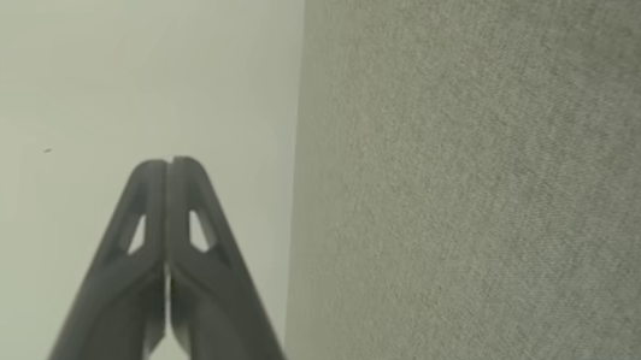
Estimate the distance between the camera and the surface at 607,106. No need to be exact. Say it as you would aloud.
Seventeen centimetres
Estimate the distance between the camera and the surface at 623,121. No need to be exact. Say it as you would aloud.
Seventeen centimetres
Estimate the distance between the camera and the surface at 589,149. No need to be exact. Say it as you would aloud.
Eighteen centimetres
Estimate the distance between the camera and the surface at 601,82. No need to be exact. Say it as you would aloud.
Seventeen centimetres
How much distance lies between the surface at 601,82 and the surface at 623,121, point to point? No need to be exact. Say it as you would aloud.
One centimetre
